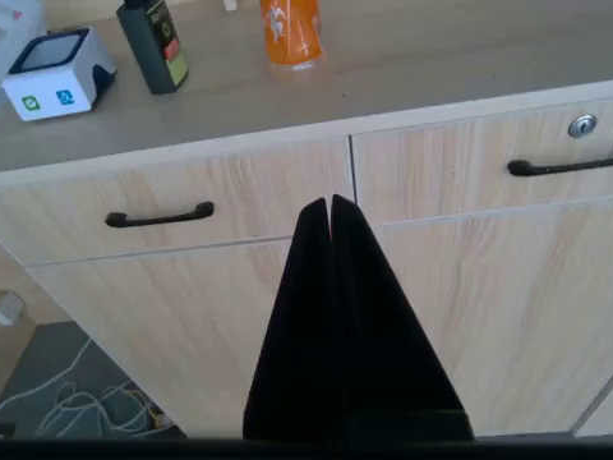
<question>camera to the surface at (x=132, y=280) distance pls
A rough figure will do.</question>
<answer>I'd say 57 centimeters.</answer>
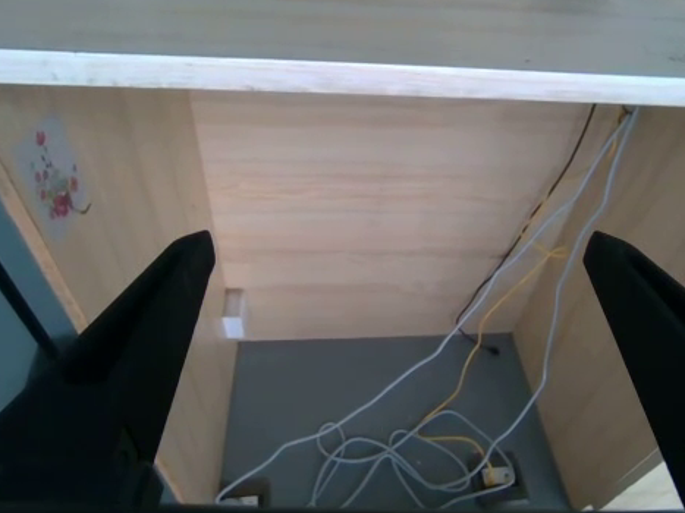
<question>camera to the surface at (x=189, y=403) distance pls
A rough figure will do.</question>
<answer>I'd say 76 centimeters.</answer>
